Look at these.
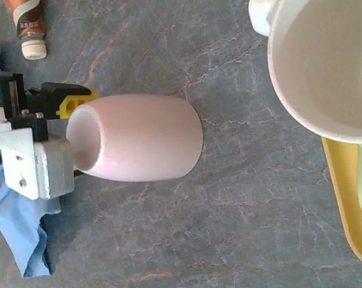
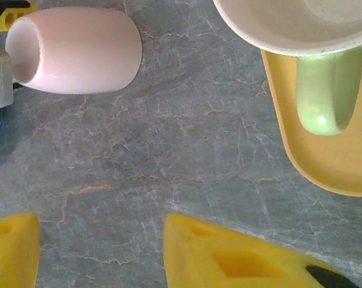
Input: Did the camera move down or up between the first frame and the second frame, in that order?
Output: Down.
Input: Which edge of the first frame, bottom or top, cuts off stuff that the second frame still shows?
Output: Bottom.
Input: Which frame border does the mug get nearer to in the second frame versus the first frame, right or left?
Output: Left.
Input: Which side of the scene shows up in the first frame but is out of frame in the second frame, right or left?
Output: Left.
